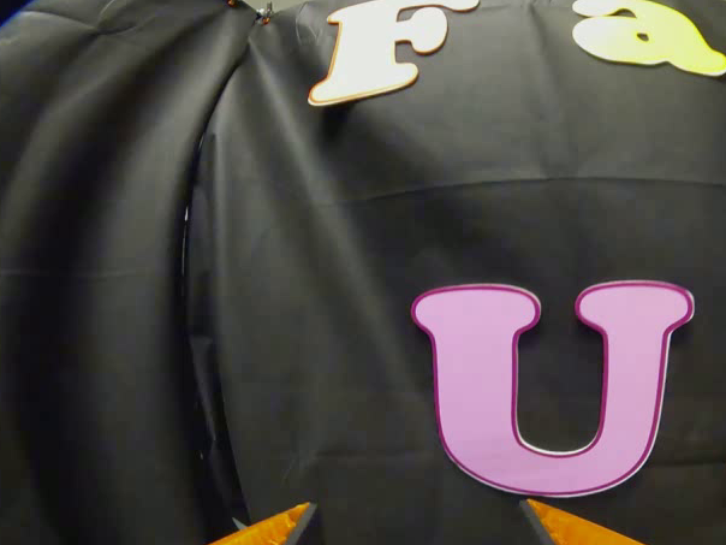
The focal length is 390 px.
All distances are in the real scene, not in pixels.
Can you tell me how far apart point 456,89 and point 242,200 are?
1.065 ft

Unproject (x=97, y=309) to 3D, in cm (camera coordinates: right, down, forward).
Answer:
(-31.1, 3.2, 36.9)

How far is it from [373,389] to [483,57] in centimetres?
51.5

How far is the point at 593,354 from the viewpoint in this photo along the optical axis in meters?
0.336

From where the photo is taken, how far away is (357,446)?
39.4 centimetres

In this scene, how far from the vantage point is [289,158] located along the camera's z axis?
0.506 meters

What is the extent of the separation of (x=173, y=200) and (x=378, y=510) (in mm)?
524

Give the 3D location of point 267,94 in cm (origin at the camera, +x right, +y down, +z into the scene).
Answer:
(-16.8, -33.8, 56.5)

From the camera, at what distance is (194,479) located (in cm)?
38.4

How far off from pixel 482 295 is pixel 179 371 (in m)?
0.374

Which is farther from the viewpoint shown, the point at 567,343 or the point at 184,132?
the point at 184,132

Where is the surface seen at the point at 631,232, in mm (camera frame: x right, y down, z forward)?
(279, -60, 335)

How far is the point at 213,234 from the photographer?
0.494m

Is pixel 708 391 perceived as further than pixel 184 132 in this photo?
No

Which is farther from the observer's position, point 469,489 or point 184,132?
point 184,132

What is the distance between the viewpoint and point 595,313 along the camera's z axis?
0.330 m

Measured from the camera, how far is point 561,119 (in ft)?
1.278

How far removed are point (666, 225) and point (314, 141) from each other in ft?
1.492

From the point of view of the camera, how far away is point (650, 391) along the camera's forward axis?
0.957ft

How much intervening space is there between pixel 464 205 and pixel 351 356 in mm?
232

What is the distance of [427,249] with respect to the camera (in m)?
0.423
